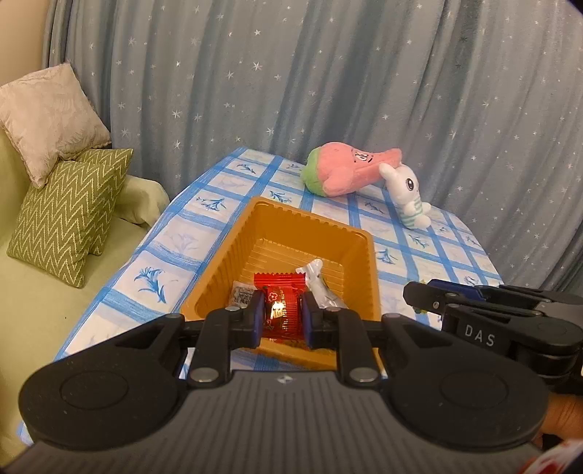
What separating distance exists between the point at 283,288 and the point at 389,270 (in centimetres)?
38.5

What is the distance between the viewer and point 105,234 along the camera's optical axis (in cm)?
77.9

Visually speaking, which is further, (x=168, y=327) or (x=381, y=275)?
(x=381, y=275)

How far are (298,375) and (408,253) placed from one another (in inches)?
21.88

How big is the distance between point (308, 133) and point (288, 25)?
36.5 cm

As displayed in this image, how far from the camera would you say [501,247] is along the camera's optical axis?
0.97 m

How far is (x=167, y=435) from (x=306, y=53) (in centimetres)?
88.2

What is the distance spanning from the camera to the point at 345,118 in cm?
85.1

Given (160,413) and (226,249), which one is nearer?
(160,413)

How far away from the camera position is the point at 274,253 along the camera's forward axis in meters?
0.45

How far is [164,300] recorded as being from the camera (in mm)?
318

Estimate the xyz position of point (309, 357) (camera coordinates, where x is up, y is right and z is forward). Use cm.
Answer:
(-12.1, 2.4, 24.0)

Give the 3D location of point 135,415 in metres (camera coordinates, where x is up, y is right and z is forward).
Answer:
(-0.039, -0.031, 0.041)

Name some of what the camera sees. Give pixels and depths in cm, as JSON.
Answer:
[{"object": "orange tray", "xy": [364, 288], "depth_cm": 35.8}, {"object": "red candy packet", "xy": [279, 310], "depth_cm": 14.3}]

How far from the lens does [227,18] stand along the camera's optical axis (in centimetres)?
65.0

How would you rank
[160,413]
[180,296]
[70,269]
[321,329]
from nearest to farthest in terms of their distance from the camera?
1. [160,413]
2. [321,329]
3. [180,296]
4. [70,269]

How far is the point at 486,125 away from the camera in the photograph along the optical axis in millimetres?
700

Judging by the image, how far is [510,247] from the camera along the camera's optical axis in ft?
3.09
